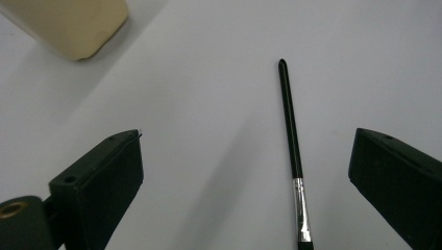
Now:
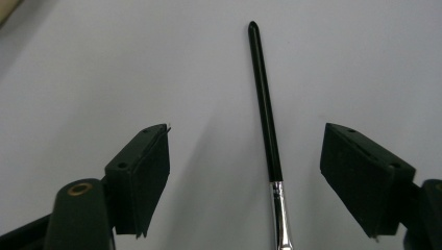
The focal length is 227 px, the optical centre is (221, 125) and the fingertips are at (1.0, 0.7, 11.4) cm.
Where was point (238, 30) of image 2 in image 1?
[270, 65]
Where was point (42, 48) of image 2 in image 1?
[122, 70]
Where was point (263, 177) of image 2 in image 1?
[286, 176]
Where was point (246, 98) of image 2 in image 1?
[275, 115]
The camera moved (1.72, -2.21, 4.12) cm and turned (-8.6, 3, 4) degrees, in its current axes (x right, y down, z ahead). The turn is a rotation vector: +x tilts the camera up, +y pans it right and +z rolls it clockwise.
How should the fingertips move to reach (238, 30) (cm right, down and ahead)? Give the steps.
In image 1: (270, 65)
Lens distortion: small
Corrected for the turn = (270, 65) rotated by (8.6, -3, -4) degrees = (254, 24)
Disparity in x = 254 - 238 = 16 px
Pixels from centre = 254 - 221 = 33 px
Depth = (focal length * move right - pixels from centre * move ahead) / disparity = (227 * 1.72 - 33 * 4.12) / 16 = (390.44 - 135.96) / 16 = 254.48 / 16 = 15.9 cm
Right of the camera = (x - centre x) * depth / focal length = (238 - 221) * 15.9 / 227 = 1.2 cm
Down from the camera = (y - centre y) * depth / focal length = (30 - 125) * 15.9 / 227 = -6.7 cm
From the fingertips = (right, down, depth) - fingertips = (1.2, -6.7, 15.9) - (1.0, 0.7, 11.4) = (0.2, -7.4, 4.5) cm
If I closed now, would that point be between the fingertips? no
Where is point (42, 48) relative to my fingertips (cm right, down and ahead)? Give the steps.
In image 1: (122, 70)
Lens distortion: small
Corrected for the turn = (122, 70) rotated by (8.6, -3, -4) degrees = (97, 39)
Disparity in x = 97 - 42 = 55 px
Pixels from centre = 97 - 221 = -124 px
Depth = (focal length * move right - pixels from centre * move ahead) / disparity = (227 * 1.72 - (-124) * 4.12) / 55 = (390.44 - (-510.88)) / 55 = 901.32 / 55 = 16.4 cm
Right of the camera ≈ -13.1 cm
Down from the camera ≈ -5.6 cm
From the fingertips = (right, down, depth) - fingertips = (-13.1, -5.6, 16.4) - (1.0, 0.7, 11.4) = (-14.1, -6.3, 5.0) cm
If I closed now, would that point be between the fingertips? no
